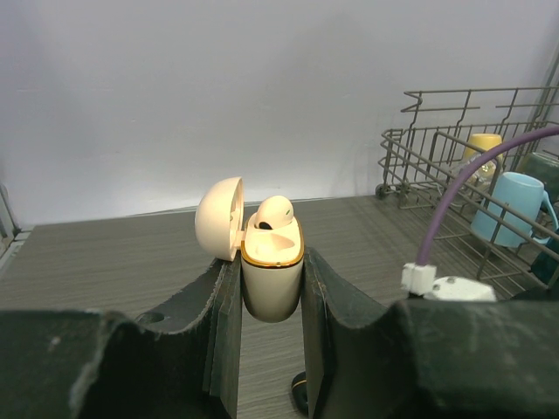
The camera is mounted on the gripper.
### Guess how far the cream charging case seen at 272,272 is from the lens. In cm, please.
11.3 centimeters

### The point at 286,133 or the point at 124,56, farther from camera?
The point at 286,133

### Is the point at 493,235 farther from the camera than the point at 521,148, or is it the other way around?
The point at 521,148

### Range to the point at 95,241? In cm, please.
58.8 centimeters

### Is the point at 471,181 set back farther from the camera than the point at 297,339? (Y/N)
Y

